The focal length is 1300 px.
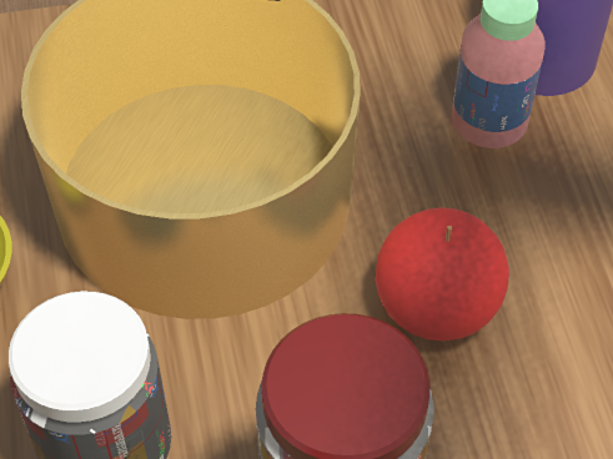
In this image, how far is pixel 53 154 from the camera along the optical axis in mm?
717

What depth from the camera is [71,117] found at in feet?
2.416

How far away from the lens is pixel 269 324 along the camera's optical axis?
692 millimetres

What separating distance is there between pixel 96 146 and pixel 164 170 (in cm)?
4.3

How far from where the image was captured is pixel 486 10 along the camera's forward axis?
0.694 m

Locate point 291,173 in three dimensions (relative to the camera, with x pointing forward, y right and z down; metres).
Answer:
(0.745, -0.008, -0.032)

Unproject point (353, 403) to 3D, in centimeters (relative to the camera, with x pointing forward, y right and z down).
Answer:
(49.4, 1.8, 6.6)

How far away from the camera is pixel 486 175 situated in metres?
0.750

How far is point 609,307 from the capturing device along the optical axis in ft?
2.290

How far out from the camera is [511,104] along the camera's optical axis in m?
0.730

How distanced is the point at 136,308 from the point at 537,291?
0.217 m

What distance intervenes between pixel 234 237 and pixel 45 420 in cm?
12.8

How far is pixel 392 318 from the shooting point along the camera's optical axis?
2.200 ft

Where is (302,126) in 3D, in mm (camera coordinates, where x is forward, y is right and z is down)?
(765, -2, -60)

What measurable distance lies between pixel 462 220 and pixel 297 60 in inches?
5.85

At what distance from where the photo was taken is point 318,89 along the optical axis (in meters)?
0.739
